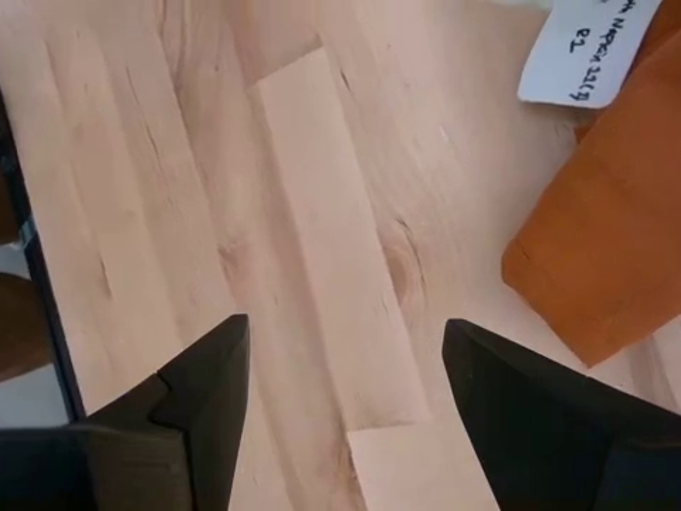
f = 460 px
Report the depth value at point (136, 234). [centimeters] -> 28.1 centimeters
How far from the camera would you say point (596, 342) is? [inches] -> 6.8 inches
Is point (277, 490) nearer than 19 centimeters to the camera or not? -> no
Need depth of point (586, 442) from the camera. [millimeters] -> 66 millimeters
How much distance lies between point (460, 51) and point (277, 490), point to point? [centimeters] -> 24.7 centimeters
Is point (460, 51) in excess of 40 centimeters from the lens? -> no
